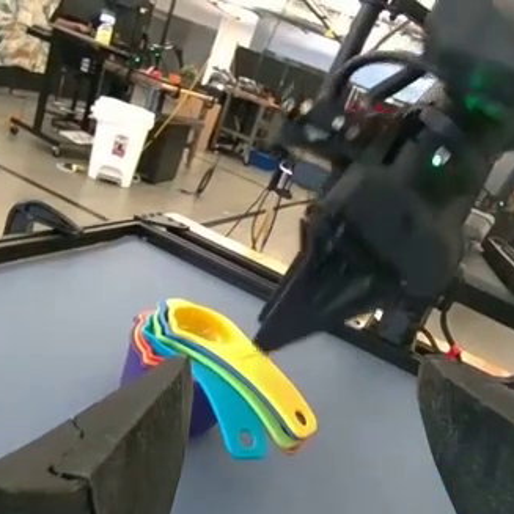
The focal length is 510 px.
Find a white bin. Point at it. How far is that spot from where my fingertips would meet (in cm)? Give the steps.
Where the fingertips would meet: at (308, 376), depth ~ 11.0 cm
White bin: at (124, 123), depth ~ 382.6 cm
Forward = object depth - fingertip depth = 382.6 - 11.0 = 371.6 cm
Right of the fingertips ~ -103.4 cm
Down from the fingertips ~ -125.4 cm
Straight-line distance = sqrt(forward**2 + right**2 + down**2) = sqrt(371.6**2 + (-103.4)**2 + (-125.4)**2) = 405.6 cm
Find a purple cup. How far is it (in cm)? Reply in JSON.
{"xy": [132, 360], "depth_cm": 34.9}
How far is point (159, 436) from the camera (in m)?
0.082
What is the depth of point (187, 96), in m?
4.788
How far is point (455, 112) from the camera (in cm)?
26.4
